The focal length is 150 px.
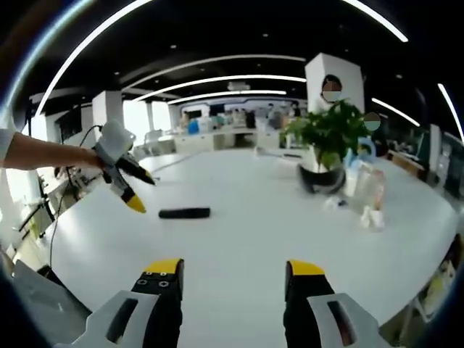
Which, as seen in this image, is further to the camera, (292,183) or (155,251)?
(292,183)

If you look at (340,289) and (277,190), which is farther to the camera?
(277,190)

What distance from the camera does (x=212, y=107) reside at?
4.524m

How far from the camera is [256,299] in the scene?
0.598ft

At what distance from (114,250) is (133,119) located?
478.9cm

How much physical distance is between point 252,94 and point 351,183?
493.0cm

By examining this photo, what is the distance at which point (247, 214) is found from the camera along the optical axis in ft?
1.272

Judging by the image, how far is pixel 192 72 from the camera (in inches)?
122.80

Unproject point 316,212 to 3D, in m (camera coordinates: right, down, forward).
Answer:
(0.223, 0.068, 0.360)

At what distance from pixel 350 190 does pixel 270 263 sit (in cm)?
33.4

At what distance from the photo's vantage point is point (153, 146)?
2.456m

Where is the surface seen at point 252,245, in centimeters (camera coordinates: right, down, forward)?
(3.9, 11.6, 28.9)

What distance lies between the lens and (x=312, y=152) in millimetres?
494

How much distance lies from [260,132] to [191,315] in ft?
8.560

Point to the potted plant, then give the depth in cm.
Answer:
(328, 138), 40.2 cm

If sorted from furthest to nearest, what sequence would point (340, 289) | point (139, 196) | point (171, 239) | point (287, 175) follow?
point (287, 175)
point (139, 196)
point (171, 239)
point (340, 289)

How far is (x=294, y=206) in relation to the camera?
1.298 feet

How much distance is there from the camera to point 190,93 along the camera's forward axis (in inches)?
175.04
